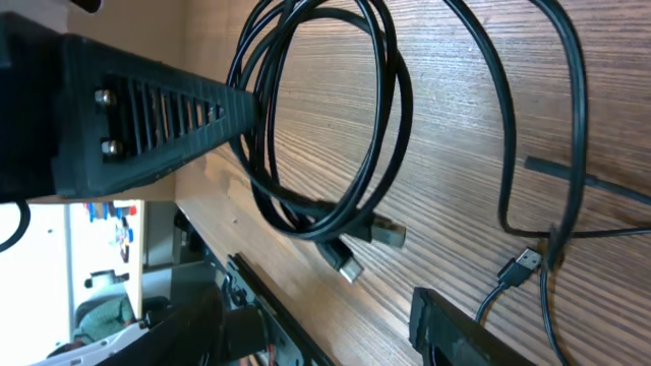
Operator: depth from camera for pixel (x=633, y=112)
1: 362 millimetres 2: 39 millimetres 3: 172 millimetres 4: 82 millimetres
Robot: 3
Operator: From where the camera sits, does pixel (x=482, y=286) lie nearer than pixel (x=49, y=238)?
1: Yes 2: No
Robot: 1
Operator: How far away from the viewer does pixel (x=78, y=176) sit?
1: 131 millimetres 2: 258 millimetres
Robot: 1
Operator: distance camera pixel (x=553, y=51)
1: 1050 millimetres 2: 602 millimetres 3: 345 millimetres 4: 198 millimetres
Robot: 4
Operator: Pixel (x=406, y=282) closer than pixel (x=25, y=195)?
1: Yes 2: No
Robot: 2
